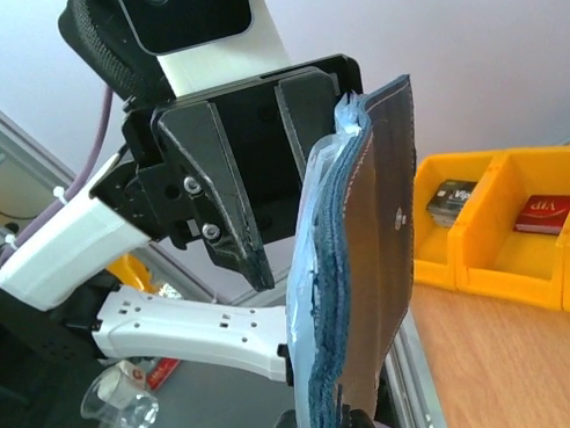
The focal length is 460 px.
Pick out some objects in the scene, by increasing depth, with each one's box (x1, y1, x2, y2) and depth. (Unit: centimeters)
- black card pack: [426, 180, 476, 227]; 61.1 cm
- yellow plastic bin: [414, 151, 502, 290]; 62.8 cm

